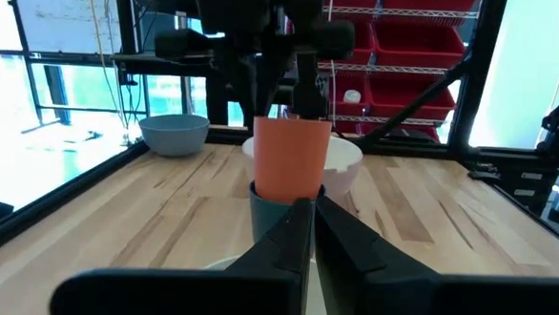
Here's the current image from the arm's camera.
Input: I'm trying to tell which is farther from the camera, point [373, 105] or point [397, 243].
Output: Point [373, 105].
Input: Point [81, 59] is how far from the camera? Report lengths in cm. A rough figure will do.
Output: Around 311 centimeters.
Input: camera to point [429, 241] distance pls
Report lengths in cm. A rough figure will do.
Output: Around 42 centimeters.
Input: the depth at point [274, 228]? Report lengths in cm. A rough figure will do.
Output: Around 8 centimeters.
